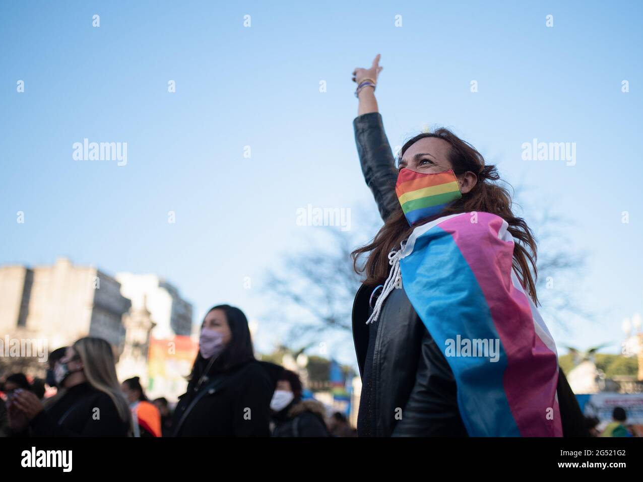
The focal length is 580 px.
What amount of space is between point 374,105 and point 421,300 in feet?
4.57

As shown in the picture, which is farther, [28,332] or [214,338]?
[28,332]

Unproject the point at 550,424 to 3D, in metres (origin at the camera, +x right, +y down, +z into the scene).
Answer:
(0.56, 0.45, 1.40)

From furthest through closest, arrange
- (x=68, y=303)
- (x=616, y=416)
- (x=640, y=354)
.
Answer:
(x=68, y=303) → (x=640, y=354) → (x=616, y=416)

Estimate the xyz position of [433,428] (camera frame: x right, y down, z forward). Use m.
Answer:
(0.27, 0.46, 1.39)

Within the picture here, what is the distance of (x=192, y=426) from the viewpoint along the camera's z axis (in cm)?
341

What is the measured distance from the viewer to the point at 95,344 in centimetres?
408

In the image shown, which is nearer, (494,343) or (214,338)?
(494,343)

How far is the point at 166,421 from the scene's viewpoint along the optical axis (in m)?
10.1

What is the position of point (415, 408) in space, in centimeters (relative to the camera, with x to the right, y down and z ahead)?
(23, 41, 142)

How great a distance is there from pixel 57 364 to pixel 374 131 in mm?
2885

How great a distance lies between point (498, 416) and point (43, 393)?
6890mm

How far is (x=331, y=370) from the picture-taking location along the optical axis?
32686 millimetres

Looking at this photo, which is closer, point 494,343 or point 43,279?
point 494,343

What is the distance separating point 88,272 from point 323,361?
3586cm

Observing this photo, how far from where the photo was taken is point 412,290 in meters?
1.53

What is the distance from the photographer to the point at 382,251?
1.90 meters

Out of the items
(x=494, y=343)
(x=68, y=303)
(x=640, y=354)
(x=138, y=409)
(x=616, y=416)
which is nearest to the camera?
(x=494, y=343)

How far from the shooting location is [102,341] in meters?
4.08

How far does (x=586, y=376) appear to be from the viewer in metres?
30.4

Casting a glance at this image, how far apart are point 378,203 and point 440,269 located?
0.93m

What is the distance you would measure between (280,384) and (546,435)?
4.33 metres

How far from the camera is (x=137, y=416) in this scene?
7.31 meters
